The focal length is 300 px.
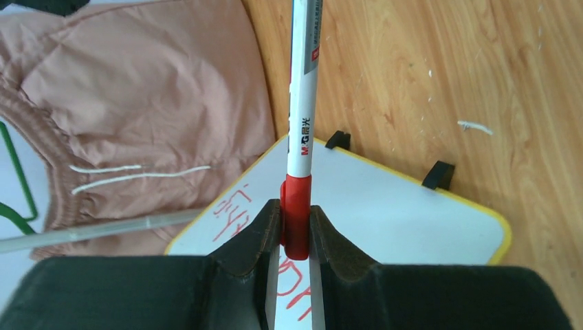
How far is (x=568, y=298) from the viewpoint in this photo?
240mm

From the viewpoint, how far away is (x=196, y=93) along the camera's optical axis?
1.639 feet

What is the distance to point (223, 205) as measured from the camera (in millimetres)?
447

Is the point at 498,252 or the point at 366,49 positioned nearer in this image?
the point at 498,252

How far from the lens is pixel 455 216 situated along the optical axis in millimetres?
263

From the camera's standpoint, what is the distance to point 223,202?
45.1cm

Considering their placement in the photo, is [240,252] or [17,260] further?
[17,260]

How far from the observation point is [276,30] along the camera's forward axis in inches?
21.11

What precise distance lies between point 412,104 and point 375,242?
15.8cm

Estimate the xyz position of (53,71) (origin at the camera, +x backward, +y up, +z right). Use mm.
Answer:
(-394, 129, -326)

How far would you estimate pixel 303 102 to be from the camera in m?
0.108

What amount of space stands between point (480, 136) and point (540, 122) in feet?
0.155

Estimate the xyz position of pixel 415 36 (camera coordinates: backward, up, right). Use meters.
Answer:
(-0.312, 0.140, 0.126)

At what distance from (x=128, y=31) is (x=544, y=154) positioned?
0.518 m

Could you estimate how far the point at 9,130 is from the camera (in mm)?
403

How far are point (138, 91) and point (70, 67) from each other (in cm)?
8.6

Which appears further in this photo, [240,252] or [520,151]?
[520,151]

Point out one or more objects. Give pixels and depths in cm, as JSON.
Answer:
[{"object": "marker", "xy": [302, 124], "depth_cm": 11.1}]
